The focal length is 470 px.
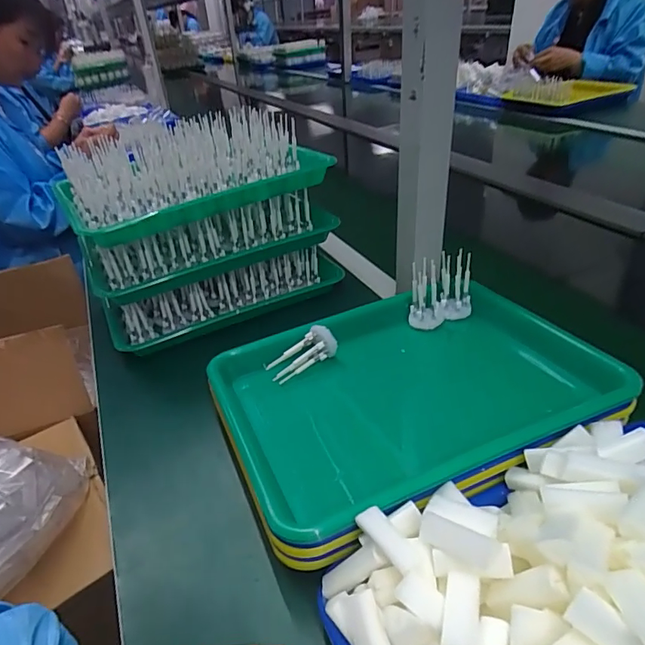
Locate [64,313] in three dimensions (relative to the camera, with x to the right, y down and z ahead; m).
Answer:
(-0.592, -0.019, 1.045)

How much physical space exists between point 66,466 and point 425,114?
66.0 cm

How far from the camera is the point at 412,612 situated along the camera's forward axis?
260 mm

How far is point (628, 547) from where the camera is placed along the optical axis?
0.261 metres

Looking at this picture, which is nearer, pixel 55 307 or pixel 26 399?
pixel 26 399

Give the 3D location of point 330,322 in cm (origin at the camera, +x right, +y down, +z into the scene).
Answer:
(0.8, 0.1, 53.6)

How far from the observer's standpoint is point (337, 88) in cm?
252.4

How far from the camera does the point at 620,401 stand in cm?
38.8

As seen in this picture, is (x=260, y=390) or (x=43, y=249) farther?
(x=43, y=249)

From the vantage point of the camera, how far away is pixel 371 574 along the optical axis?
0.290 meters

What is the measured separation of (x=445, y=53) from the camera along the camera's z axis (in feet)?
1.512

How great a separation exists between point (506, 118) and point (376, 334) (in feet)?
4.426

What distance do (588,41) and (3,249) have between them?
192.9 cm

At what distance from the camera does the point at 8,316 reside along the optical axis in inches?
40.32

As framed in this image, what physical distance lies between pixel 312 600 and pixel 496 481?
16.7cm

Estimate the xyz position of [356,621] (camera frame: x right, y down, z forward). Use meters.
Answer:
(0.020, 0.182, 0.272)

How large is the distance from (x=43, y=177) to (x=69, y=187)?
59.2cm

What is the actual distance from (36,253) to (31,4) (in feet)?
1.885

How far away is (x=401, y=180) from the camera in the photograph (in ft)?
1.956

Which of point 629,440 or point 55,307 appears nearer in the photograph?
point 629,440

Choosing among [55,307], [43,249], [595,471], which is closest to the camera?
[595,471]

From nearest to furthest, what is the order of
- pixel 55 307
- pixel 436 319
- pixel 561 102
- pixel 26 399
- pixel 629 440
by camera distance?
pixel 629 440
pixel 436 319
pixel 26 399
pixel 55 307
pixel 561 102

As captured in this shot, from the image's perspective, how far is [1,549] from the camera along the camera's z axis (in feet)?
1.689
